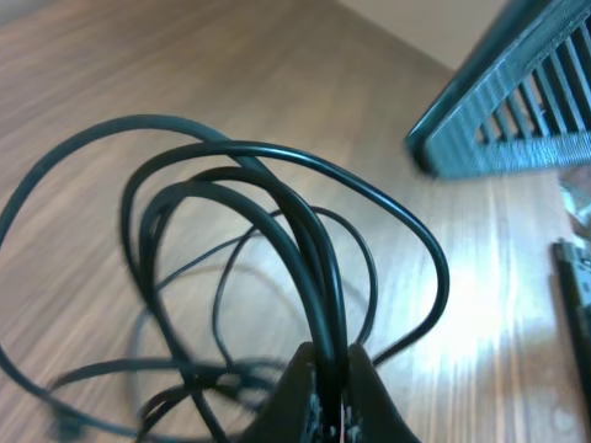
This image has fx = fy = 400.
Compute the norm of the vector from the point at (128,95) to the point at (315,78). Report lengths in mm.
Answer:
271
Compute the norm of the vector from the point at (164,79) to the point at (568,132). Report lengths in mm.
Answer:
452
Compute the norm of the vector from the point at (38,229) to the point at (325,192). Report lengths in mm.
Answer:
271
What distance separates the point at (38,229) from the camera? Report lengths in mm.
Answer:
325
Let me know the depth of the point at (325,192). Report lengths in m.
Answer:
0.46
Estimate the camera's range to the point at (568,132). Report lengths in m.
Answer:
0.12
